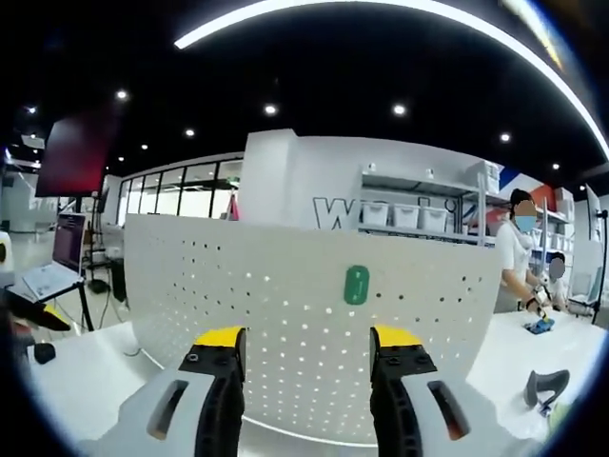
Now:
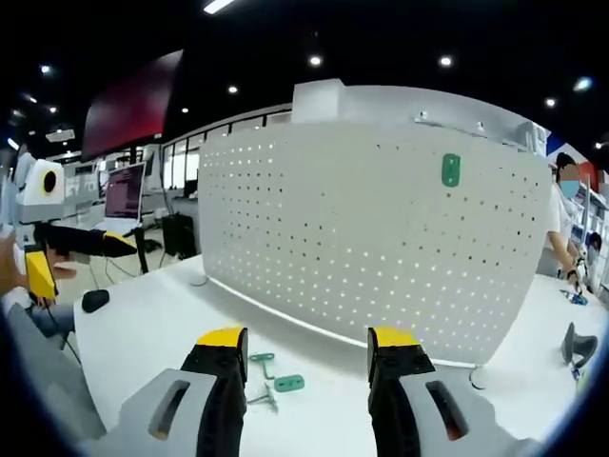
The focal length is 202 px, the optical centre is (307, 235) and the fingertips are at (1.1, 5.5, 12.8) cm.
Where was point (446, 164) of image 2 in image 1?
[351, 278]
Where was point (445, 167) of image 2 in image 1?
[349, 282]
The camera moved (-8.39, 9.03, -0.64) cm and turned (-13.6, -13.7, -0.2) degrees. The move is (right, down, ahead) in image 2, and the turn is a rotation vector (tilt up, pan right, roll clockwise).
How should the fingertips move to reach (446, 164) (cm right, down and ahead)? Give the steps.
Match in image 1: (351, 278)
Lens distortion: too large to triangulate
Estimated depth: about 20.3 cm
Right of the camera: about 18.0 cm
Down from the camera: about -9.2 cm
From the fingertips = (right, down, depth) - fingertips = (18.0, -9.2, 20.3) - (1.1, 5.5, 12.8) = (16.9, -14.7, 7.5) cm
Would the fingertips close on that exact spot? no
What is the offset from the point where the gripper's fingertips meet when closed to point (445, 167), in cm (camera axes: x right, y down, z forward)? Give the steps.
Match in image 1: (349, 282)
Lens distortion: too large to triangulate
Estimated depth: about 20.5 cm
Right of the camera: about 17.9 cm
Down from the camera: about -8.9 cm
From the fingertips = (right, down, depth) - fingertips = (17.9, -8.9, 20.5) - (1.1, 5.5, 12.8) = (16.8, -14.4, 7.7) cm
Would the fingertips close on that exact spot? no
